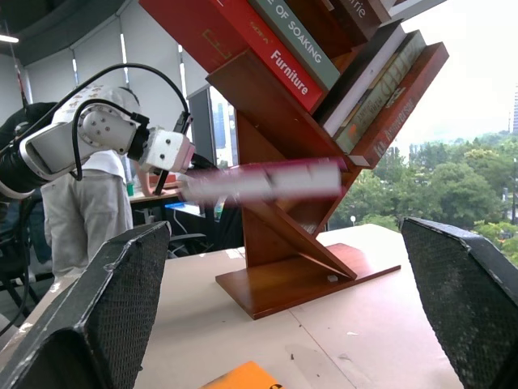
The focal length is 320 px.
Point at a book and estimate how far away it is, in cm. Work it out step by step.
Position in the image: (373, 145)
Opposite edges: (391, 98), (411, 112)
Size in pixels = sqrt((411 - 391)^2 + (112 - 98)^2) = 24 px
True size: about 3.7 cm
Distance from the camera = focal length * true size / size in pixels = 320 * 3.7 / 24 = 49.3 cm
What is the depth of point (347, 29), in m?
0.446
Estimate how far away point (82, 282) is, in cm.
6.6
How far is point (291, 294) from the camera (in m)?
0.479
